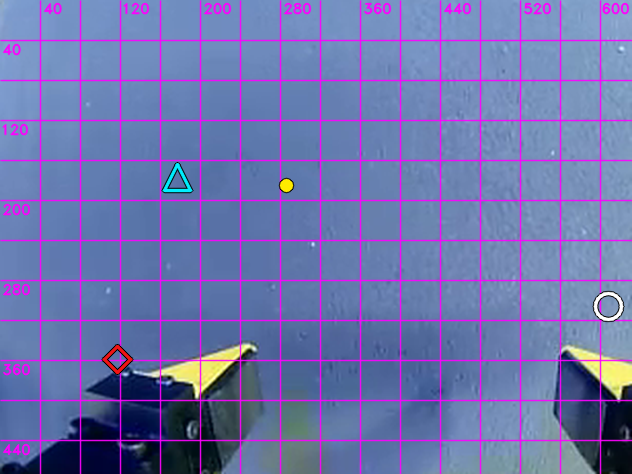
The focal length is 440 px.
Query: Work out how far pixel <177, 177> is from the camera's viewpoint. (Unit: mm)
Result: 149 mm
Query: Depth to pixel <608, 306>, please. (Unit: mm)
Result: 123 mm
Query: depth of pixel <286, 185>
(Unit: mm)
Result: 142 mm
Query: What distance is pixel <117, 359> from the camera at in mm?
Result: 152 mm
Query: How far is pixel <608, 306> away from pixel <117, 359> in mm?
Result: 180 mm
